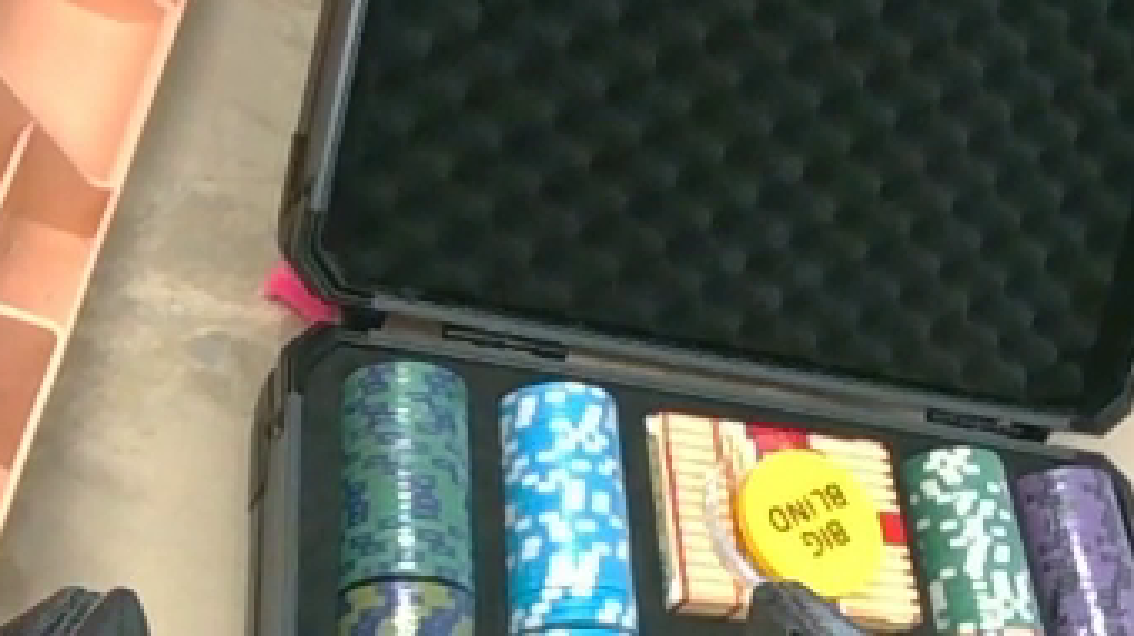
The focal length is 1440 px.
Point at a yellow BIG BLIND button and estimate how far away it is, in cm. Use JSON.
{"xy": [811, 530], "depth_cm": 44.7}
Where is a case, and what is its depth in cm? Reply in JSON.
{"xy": [771, 41], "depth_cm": 49.5}
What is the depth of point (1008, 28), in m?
0.524
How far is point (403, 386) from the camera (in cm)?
42.6
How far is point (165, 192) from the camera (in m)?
0.502
